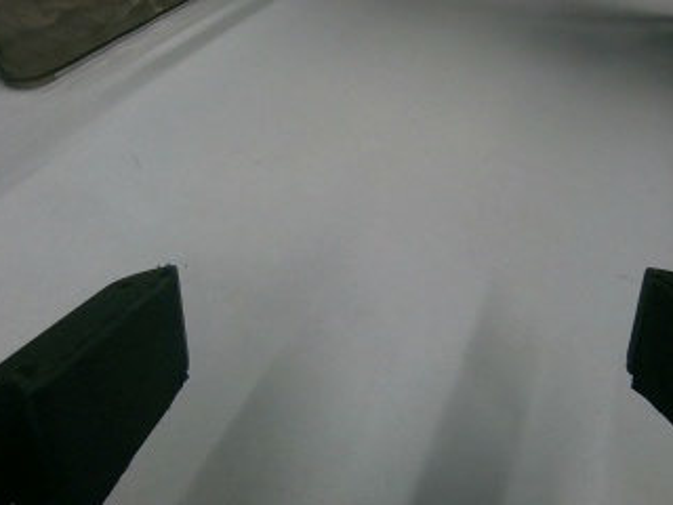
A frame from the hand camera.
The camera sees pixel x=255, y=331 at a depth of 13 cm.
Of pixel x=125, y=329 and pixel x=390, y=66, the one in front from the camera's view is pixel x=125, y=329.
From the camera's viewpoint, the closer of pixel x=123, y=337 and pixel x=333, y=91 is pixel x=123, y=337.
